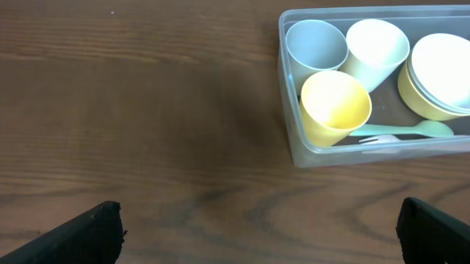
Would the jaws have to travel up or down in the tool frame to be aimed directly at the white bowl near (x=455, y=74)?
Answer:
down
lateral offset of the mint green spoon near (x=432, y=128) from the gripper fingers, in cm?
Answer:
right by 24.2 centimeters
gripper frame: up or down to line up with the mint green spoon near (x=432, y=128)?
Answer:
down
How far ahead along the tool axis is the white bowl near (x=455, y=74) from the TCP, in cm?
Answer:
31.9 centimeters
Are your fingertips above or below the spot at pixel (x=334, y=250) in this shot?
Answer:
above
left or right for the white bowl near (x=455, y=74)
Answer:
right
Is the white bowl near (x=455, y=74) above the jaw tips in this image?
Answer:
yes
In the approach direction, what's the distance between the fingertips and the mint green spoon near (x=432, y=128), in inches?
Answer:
10.8 inches
